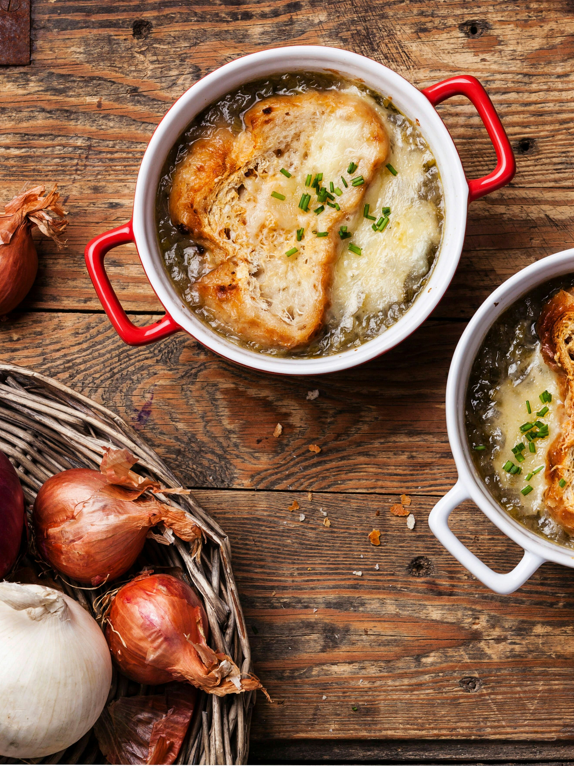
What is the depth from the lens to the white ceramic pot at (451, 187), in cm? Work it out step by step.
Edge pixels: (84, 246), (463, 246)
True size parallel to the image plane: about 15.4 cm
Apparent size = 463 - 84 = 379 px
Focal length: about 1780 px
Distance = focal length * true size / apparent size = 1780 * 15.4 / 379 = 72.3 cm
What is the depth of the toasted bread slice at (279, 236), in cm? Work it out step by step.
Edge pixels: (279, 96), (279, 348)
True size parallel to the image plane: about 10.3 cm
Apparent size = 348 - 96 = 252 px
Distance = focal length * true size / apparent size = 1780 * 10.3 / 252 = 72.8 cm
